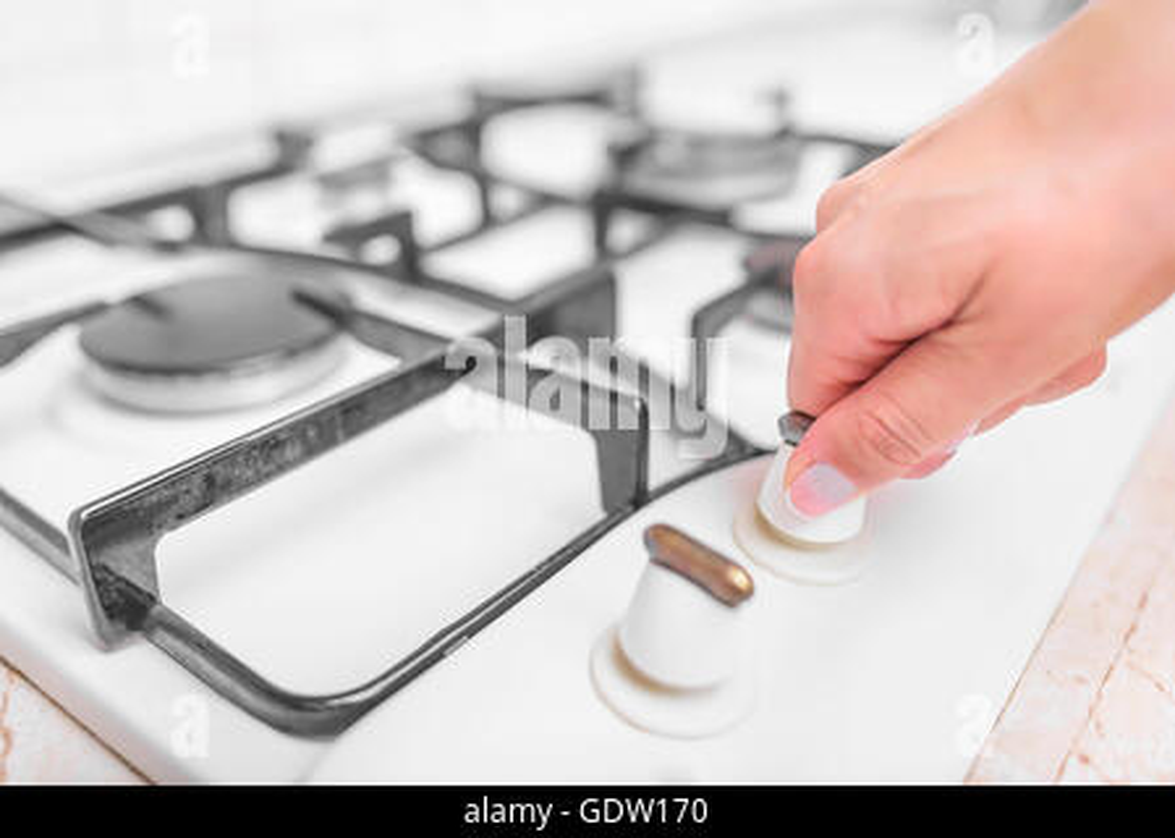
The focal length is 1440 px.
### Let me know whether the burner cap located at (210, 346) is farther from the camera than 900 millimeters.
nope

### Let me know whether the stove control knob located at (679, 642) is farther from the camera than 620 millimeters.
nope

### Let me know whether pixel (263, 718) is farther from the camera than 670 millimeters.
nope

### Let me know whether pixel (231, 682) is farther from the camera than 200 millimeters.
yep

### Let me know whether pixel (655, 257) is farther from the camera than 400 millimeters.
yep

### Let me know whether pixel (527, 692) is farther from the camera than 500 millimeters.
nope

